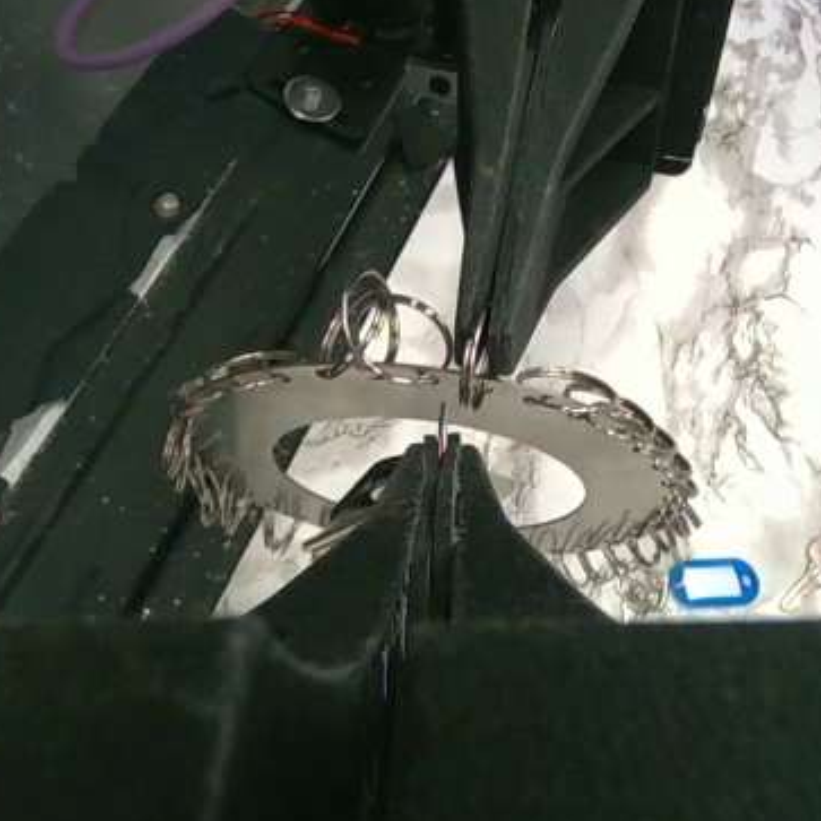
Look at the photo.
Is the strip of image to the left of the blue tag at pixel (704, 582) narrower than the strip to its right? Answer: no
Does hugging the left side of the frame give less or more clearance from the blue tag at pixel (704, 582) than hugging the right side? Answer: more
